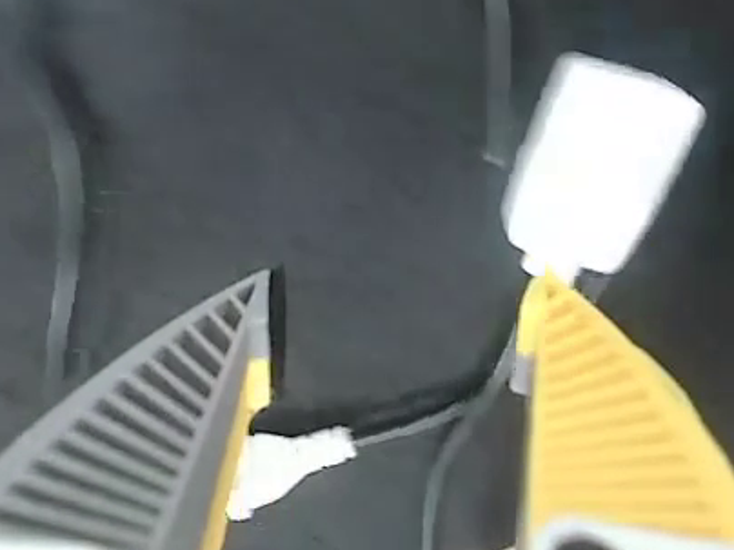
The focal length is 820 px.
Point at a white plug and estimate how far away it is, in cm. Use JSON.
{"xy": [614, 129], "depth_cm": 19.1}
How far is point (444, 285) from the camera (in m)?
0.230
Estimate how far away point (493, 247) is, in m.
0.226
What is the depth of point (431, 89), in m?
0.210
